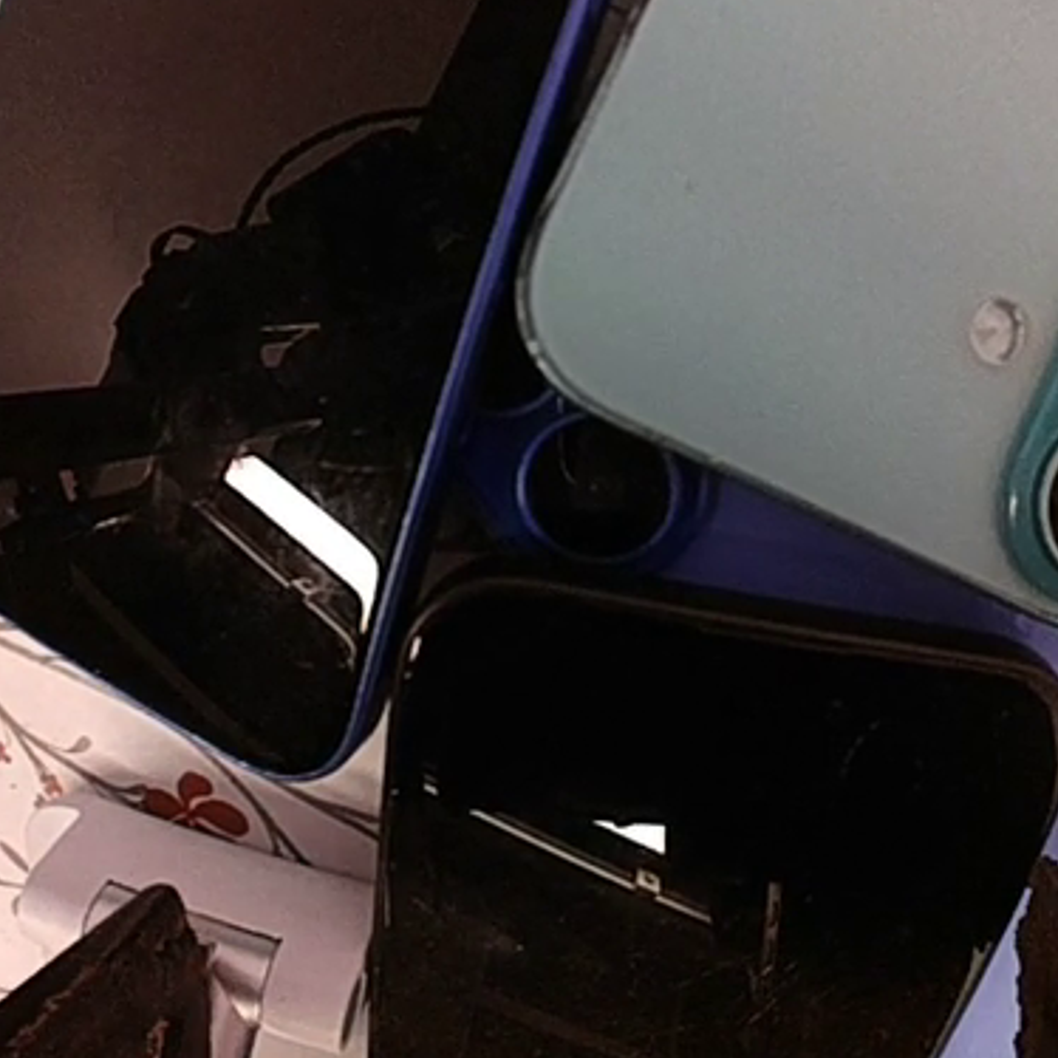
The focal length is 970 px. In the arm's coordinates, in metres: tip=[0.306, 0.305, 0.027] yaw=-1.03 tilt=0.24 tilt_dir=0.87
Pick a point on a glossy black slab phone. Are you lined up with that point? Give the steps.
Glossy black slab phone: pixel (711, 847)
Where the gripper would land: (613, 927)
Error right in the image: about 0.010 m
Error up in the image: about 0.011 m
Image right, in the arm's axes = (cos(yaw), sin(yaw)) = (cos(-1.03), sin(-1.03)) = (0.515, -0.857)
Image up, in the arm's axes = (-sin(yaw), cos(yaw)) = (0.857, 0.515)
Move = error right * image right + error up * image up = 0.010 * (0.515, -0.857) + 0.011 * (0.857, 0.515) = (0.015, -0.003) m
Goal = tip + move = (0.306, 0.305) + (0.015, -0.003) = (0.321, 0.302) m
Length of the move = sqrt(0.015^2 + (-0.003)^2) = 0.015 m
Lined up (within 0.02 m)? 0.015 < 0.02, so yes
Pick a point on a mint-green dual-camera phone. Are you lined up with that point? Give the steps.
Mint-green dual-camera phone: pixel (937, 210)
Where the gripper would land: (613, 927)
Error right in the image: about 0.029 m
Error up in the image: about 0.074 m
Image right, in the arm's axes = (cos(yaw), sin(yaw)) = (cos(-1.03), sin(-1.03)) = (0.515, -0.857)
Image up, in the arm's axes = (-sin(yaw), cos(yaw)) = (0.857, 0.515)
Move = error right * image right + error up * image up = 0.029 * (0.515, -0.857) + 0.074 * (0.857, 0.515) = (0.078, 0.013) m
Goal = tip + move = (0.306, 0.305) + (0.078, 0.013) = (0.384, 0.318) m
Length of the move = sqrt(0.078^2 + 0.013^2) = 0.079 m
Lined up (within 0.02 m)? 0.079 >= 0.02, so no
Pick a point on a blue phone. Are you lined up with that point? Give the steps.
Blue phone: pixel (207, 329)
Where the gripper would land: (613, 927)
Error right in the image: about -0.038 m
Error up in the image: about 0.065 m
Image right, in the arm's axes = (cos(yaw), sin(yaw)) = (cos(-1.03), sin(-1.03)) = (0.515, -0.857)
Image up, in the arm's axes = (-sin(yaw), cos(yaw)) = (0.857, 0.515)
Move = error right * image right + error up * image up = -0.038 * (0.515, -0.857) + 0.065 * (0.857, 0.515) = (0.036, 0.066) m
Goal = tip + move = (0.306, 0.305) + (0.036, 0.066) = (0.342, 0.371) m
Length of the move = sqrt(0.036^2 + 0.066^2) = 0.075 m
Lined up (within 0.02 m)? 0.075 >= 0.02, so no
